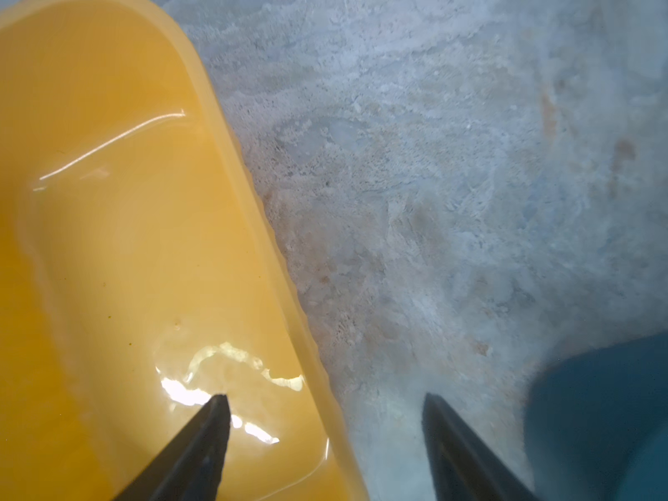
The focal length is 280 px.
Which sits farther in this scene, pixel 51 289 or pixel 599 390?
pixel 51 289

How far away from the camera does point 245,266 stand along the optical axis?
0.158 meters

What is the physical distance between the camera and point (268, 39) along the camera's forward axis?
0.527ft

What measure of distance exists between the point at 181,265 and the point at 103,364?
73 mm

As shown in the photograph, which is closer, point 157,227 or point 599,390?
point 599,390

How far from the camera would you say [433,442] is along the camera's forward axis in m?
0.086

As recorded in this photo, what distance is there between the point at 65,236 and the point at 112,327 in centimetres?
5.7

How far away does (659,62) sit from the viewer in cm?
15.2

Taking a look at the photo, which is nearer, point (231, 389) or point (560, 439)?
point (560, 439)

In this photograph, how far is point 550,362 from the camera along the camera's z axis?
0.507 feet

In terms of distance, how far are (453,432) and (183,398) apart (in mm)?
151

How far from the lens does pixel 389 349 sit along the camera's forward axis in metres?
0.158

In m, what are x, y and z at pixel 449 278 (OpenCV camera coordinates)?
(0.063, 0.015, 0.157)

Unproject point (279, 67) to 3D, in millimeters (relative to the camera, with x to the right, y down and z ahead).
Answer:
(-31, -99, 160)

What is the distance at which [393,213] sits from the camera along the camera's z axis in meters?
0.158

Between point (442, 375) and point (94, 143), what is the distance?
0.230 meters

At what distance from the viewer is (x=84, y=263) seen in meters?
0.159

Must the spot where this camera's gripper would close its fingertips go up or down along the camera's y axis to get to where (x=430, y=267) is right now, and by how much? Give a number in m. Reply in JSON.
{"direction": "up", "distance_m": 0.041}

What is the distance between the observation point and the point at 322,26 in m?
0.159

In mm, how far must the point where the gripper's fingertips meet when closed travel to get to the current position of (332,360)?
66

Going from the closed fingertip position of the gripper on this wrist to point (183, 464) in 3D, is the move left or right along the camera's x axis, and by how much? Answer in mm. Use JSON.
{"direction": "left", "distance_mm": 32}

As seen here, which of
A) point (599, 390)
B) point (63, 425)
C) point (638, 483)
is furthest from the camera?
point (63, 425)

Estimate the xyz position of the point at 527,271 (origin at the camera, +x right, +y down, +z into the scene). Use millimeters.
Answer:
(104, 11, 155)

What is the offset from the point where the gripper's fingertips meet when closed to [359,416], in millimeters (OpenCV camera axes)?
(18, 37, 65)

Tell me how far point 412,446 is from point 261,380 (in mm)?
91

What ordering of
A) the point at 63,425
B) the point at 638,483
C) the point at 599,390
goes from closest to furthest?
the point at 638,483, the point at 599,390, the point at 63,425

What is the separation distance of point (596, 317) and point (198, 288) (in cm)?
21.8
